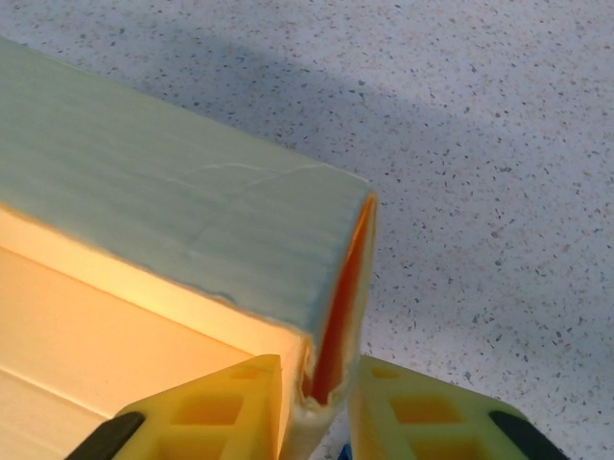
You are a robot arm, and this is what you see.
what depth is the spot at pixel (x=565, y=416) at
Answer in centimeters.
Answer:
About 20.2 centimeters
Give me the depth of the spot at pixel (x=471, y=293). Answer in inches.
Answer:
About 8.6 inches
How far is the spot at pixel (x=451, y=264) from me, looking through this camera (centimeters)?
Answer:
About 22.2 centimeters
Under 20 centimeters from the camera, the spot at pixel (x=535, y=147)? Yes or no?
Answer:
No
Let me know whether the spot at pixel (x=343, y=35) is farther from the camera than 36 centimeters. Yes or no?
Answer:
No
